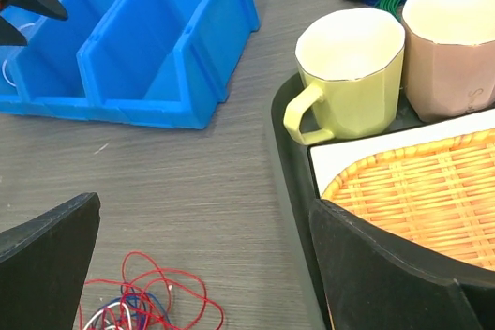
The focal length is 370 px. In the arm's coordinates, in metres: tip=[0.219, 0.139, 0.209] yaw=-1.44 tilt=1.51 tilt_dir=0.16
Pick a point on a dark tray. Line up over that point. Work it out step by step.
Dark tray: at (290, 157)
Going straight down, the gripper lands at: (300, 320)
Gap right in the picture ≈ 0.017 m (measured parallel to the ground, though from here the point appears left of the landing spot)
Gap up in the picture ≈ 0.136 m
Picture right, in the arm's axes = (cos(yaw), sin(yaw)) = (cos(-1.44), sin(-1.44)) = (0.130, -0.991)
Picture up, in the arm's axes = (-sin(yaw), cos(yaw)) = (0.991, 0.130)
Move = gap right × picture right + gap up × picture up = 0.017 × (0.130, -0.991) + 0.136 × (0.991, 0.130) = (0.137, 0.001) m
Goal = tip + move = (0.219, 0.139) + (0.137, 0.001) = (0.356, 0.140) m
Distance to move = √(0.137² + 0.001²) = 0.137 m
Lined up already (within 0.02 m)? 0.137 ≥ 0.02, so no
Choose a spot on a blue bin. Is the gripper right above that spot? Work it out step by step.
Blue bin: at (146, 52)
Going straight down, the gripper lands at: (300, 320)
Gap right in the picture ≈ -0.161 m
Gap up in the picture ≈ 0.372 m
Picture right, in the arm's axes = (cos(yaw), sin(yaw)) = (cos(-1.44), sin(-1.44)) = (0.130, -0.991)
Picture up, in the arm's axes = (-sin(yaw), cos(yaw)) = (0.991, 0.130)
Move = gap right × picture right + gap up × picture up = -0.161 × (0.130, -0.991) + 0.372 × (0.991, 0.130) = (0.348, 0.208) m
Goal = tip + move = (0.219, 0.139) + (0.348, 0.208) = (0.567, 0.347) m
Distance to move = √(0.348² + 0.208²) = 0.405 m
Lined up (within 0.02 m)? 0.405 ≥ 0.02, so no
